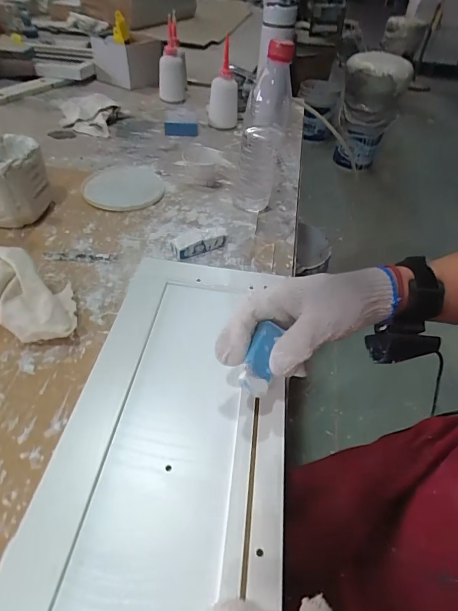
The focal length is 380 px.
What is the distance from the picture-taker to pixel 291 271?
506 millimetres

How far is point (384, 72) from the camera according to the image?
6.704ft

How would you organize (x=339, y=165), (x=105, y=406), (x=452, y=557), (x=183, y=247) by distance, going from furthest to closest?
(x=339, y=165), (x=183, y=247), (x=105, y=406), (x=452, y=557)

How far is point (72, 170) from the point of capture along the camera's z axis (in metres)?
0.658

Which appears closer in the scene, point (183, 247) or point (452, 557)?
point (452, 557)

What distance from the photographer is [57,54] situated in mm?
1144

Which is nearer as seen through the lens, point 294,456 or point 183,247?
point 183,247

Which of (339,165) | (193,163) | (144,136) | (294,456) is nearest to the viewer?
(193,163)

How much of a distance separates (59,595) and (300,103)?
3.255 feet

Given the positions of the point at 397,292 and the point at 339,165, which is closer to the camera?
the point at 397,292

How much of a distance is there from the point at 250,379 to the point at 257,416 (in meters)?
0.052

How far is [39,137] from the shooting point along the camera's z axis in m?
0.754

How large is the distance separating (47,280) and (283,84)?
379mm

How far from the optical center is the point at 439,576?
26.4 centimetres

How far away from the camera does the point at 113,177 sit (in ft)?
2.069

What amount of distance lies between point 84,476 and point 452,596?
10.69 inches

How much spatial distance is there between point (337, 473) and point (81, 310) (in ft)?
1.049

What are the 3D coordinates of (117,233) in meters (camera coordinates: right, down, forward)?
(-0.153, -0.098, 0.525)

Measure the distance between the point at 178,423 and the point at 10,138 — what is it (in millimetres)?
451

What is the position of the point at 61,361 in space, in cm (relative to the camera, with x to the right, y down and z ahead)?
(-16.2, 5.4, 37.2)

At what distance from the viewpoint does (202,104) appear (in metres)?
1.042

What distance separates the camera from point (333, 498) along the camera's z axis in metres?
0.354

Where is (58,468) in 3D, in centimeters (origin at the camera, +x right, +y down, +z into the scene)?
(-13.3, 12.7, 30.0)
